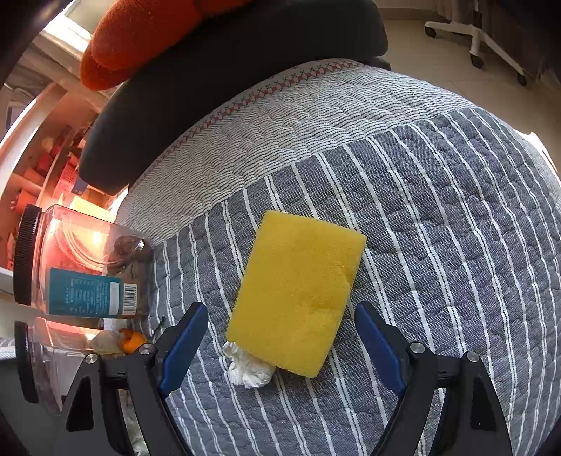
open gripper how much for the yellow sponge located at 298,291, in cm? 5.5 centimetres
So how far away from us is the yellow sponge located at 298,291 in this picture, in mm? 105 millimetres
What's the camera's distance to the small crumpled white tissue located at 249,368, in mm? 113 millimetres
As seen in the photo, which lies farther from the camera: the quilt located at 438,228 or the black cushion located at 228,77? the black cushion
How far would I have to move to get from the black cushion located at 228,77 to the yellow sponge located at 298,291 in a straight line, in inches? 9.7 inches
